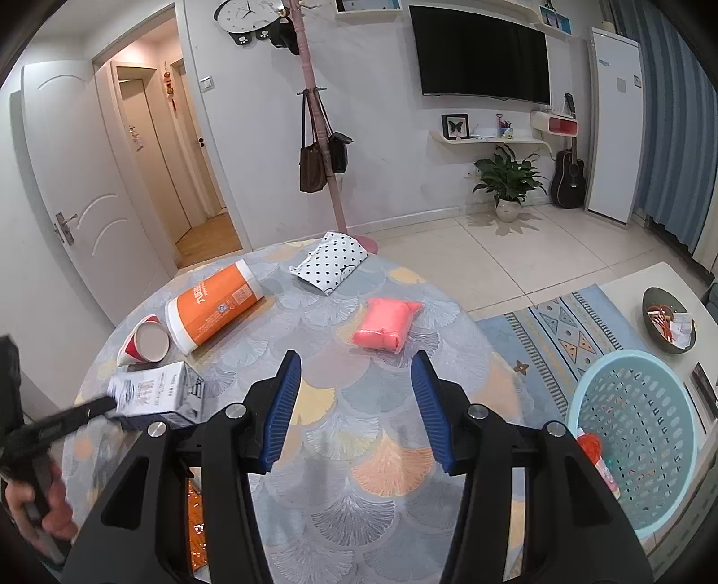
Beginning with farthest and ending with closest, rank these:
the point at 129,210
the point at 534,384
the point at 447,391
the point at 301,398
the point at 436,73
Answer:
the point at 129,210 > the point at 436,73 > the point at 534,384 > the point at 301,398 > the point at 447,391

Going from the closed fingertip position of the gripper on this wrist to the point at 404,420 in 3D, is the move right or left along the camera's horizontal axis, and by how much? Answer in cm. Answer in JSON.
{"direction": "right", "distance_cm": 3.4}

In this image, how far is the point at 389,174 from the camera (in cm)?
166.8

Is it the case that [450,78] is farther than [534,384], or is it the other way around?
[450,78]

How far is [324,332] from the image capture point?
0.269 metres

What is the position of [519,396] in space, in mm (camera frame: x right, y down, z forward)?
(128, 83, 181)

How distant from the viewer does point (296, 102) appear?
1294 millimetres

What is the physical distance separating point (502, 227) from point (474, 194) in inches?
12.99

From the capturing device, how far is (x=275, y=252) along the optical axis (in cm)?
39.8

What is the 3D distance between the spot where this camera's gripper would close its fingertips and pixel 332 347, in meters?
0.127

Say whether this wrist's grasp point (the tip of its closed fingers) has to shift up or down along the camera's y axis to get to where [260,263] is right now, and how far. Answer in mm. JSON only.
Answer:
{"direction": "up", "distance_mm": 78}

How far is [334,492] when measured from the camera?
0.155 meters

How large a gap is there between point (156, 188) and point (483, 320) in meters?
3.122

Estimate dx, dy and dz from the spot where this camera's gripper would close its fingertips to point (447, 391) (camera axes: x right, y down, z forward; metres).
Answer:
(0.030, -0.002, -0.040)

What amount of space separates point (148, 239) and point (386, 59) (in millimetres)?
2085

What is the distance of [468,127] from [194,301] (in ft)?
6.228

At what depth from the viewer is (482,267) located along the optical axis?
1426 millimetres

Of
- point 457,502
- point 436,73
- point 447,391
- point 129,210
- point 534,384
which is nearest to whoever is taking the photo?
point 447,391

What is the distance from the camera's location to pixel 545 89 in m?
1.247

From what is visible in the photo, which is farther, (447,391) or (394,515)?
(394,515)

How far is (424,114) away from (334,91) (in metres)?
0.573

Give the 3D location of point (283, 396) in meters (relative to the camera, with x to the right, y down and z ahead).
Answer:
(-0.026, 0.036, 0.089)

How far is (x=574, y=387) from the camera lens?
0.457 meters

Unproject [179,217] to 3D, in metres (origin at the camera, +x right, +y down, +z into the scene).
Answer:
(-2.069, -0.859, 2.629)

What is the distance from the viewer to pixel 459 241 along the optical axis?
1.644 m

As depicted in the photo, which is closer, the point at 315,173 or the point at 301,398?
the point at 301,398

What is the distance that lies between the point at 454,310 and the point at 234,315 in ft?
0.769
